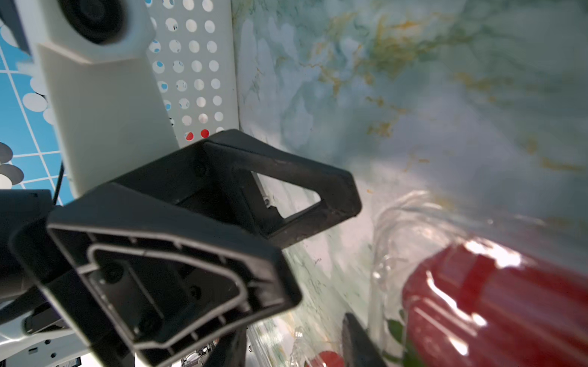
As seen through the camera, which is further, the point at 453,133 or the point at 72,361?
the point at 72,361

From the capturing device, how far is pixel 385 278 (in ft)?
0.40

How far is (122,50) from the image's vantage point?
3.75 inches

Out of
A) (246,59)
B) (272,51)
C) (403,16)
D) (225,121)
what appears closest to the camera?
(403,16)

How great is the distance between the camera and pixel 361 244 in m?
0.13

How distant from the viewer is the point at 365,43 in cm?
10.5

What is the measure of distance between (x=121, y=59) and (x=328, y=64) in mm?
91

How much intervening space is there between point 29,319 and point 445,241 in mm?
284

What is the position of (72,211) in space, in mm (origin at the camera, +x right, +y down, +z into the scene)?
(-69, 8, 76)

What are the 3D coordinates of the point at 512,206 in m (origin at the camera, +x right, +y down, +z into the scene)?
(0.062, 0.006, 0.074)

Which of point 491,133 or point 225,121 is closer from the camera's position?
point 491,133

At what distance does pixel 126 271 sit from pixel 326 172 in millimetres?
77

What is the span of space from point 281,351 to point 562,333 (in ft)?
0.97

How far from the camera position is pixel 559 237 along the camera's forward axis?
2.61 inches

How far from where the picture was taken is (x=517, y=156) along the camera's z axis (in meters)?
0.07

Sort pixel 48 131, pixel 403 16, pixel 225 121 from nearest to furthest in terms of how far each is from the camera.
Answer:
pixel 403 16, pixel 225 121, pixel 48 131

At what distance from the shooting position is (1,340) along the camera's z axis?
184 mm

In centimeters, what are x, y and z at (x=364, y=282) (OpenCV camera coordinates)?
(3.8, 5.0, 13.7)

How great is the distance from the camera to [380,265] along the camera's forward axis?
0.409 ft

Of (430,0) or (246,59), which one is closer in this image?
(430,0)

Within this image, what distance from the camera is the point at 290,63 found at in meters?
0.16

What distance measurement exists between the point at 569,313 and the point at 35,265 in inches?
6.46

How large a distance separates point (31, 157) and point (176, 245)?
0.71 metres
